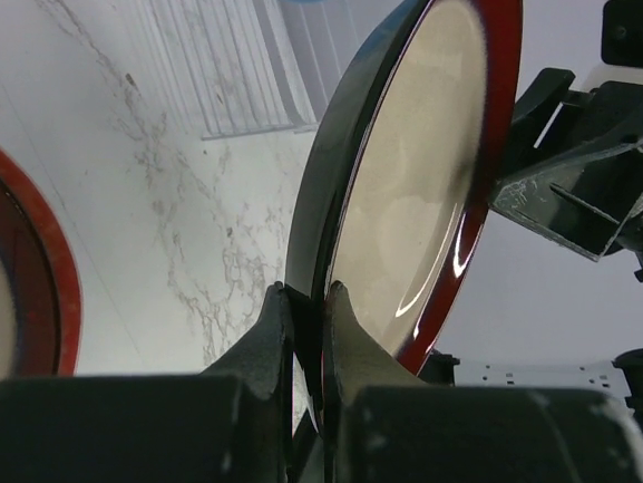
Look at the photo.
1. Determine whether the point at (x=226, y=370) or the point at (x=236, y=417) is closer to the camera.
The point at (x=236, y=417) is closest.
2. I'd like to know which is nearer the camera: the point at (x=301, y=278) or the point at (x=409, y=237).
The point at (x=301, y=278) is closest.
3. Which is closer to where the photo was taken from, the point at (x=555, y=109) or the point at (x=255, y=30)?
The point at (x=555, y=109) is nearer.
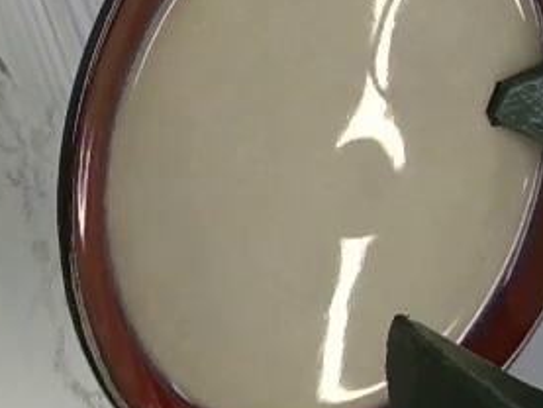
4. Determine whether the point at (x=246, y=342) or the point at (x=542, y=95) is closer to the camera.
The point at (x=246, y=342) is closest.
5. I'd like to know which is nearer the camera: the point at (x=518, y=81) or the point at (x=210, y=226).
The point at (x=210, y=226) is closest.
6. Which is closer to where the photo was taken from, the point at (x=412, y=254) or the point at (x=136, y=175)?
The point at (x=136, y=175) is nearer.
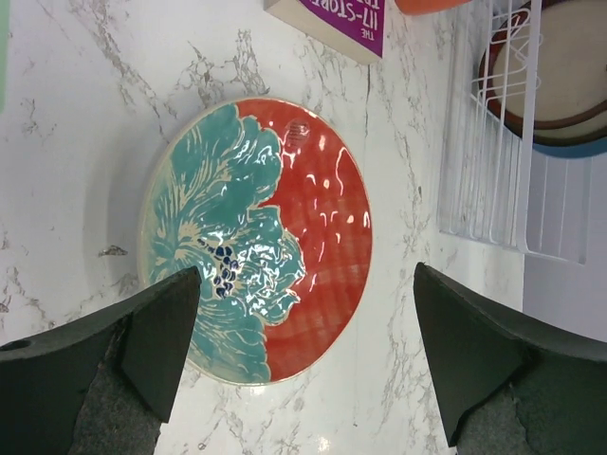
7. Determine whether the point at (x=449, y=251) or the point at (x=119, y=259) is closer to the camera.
The point at (x=119, y=259) is closest.
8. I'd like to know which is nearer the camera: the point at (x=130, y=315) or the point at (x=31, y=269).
The point at (x=130, y=315) is closest.
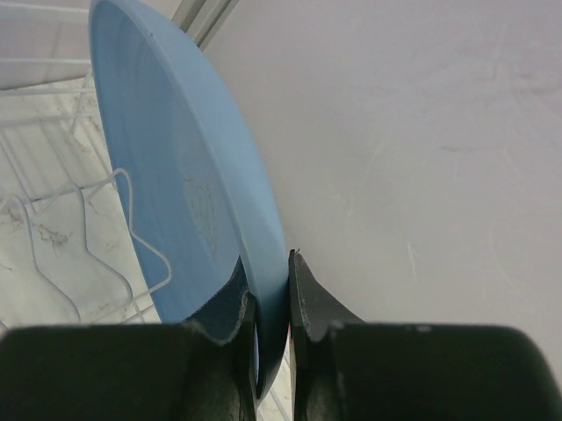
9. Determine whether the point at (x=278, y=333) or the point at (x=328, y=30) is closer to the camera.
The point at (x=278, y=333) is closest.
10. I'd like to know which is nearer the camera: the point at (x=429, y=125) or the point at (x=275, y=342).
The point at (x=275, y=342) is closest.
